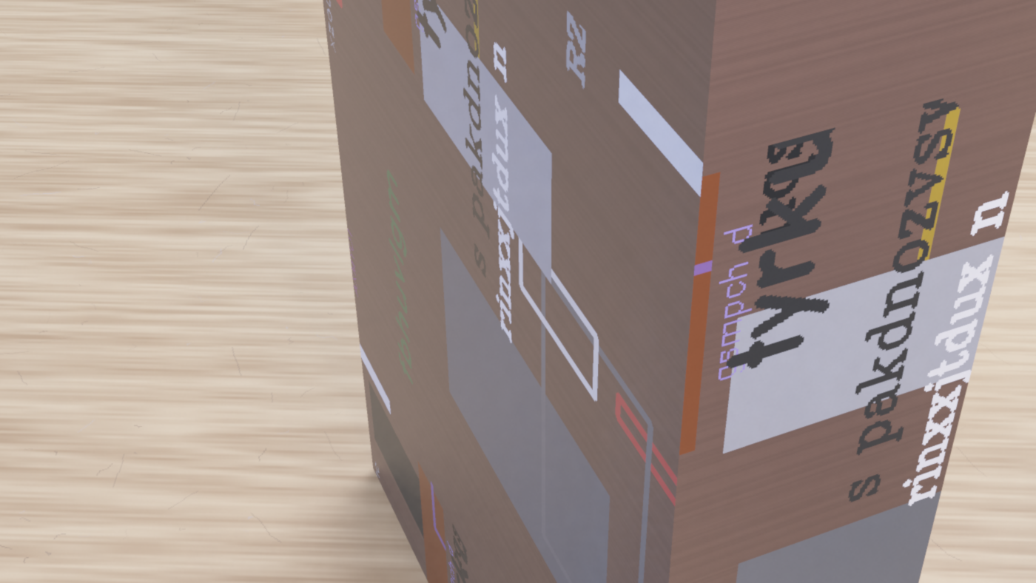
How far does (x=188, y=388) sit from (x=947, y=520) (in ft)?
0.841

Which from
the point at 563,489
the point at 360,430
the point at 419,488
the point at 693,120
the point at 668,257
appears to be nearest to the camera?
the point at 693,120

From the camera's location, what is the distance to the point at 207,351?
21.42 inches

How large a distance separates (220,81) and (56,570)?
274 mm

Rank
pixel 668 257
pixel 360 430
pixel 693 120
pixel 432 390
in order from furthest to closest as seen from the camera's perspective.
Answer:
pixel 360 430, pixel 432 390, pixel 668 257, pixel 693 120

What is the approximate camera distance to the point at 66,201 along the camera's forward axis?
0.612 m

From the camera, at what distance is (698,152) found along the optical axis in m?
0.205

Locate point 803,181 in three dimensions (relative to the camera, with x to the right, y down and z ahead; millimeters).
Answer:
(40, -15, 214)

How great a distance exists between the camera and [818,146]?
8.30 inches

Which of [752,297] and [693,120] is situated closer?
[693,120]

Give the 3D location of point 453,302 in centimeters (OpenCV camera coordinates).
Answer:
(-1.4, 0.3, 34.6)

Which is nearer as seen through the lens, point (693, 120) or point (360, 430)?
point (693, 120)

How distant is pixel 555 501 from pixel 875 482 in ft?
0.233

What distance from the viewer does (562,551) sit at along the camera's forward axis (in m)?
0.317

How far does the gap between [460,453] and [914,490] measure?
134mm

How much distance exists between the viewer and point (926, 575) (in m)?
0.464

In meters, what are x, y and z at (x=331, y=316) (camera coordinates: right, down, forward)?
(-0.068, 0.009, 0.557)

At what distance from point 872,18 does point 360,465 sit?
330mm

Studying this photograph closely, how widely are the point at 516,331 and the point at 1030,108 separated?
0.381ft

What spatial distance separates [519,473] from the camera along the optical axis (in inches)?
13.07

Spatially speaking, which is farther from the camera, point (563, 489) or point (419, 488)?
point (419, 488)

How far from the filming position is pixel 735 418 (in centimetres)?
24.1

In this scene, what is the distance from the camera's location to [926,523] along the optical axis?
283 millimetres
